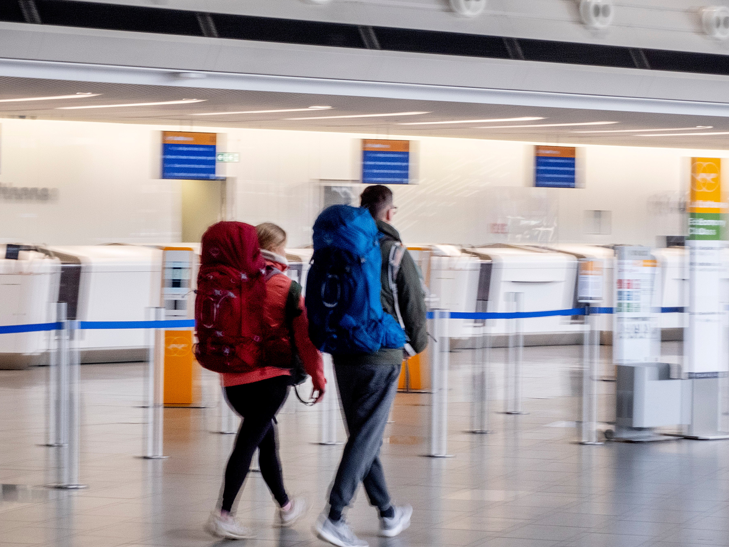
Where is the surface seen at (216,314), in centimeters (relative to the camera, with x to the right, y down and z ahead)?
(-72, 20, 699)

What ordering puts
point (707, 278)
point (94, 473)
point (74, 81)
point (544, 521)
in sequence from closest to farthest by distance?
point (544, 521)
point (94, 473)
point (707, 278)
point (74, 81)

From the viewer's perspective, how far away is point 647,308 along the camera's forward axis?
447 inches

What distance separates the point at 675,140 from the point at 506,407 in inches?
427

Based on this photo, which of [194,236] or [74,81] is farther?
[194,236]

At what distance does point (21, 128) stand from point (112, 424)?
763 centimetres

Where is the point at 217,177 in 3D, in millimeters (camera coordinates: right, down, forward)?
(-2013, -1313, 19659)

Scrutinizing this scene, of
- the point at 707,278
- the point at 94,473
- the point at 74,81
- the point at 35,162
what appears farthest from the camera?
the point at 35,162

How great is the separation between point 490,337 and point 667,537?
13924 mm

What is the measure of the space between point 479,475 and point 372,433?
252 cm

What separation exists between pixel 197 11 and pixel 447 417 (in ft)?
19.0

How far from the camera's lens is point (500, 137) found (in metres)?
22.2

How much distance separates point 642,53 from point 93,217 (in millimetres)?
7635

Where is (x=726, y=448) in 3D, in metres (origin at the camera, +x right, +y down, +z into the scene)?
(2.67, 1.29, 10.68)

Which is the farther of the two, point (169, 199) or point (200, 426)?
point (169, 199)

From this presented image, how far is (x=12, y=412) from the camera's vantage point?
41.1 ft

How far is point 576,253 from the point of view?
71.3 feet

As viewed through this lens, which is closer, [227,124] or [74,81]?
[74,81]

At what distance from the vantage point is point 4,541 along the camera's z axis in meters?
7.02

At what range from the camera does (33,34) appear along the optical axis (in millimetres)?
14238

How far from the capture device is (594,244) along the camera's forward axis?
23870mm

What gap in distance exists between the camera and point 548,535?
735 cm

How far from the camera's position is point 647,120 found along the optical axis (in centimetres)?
1977
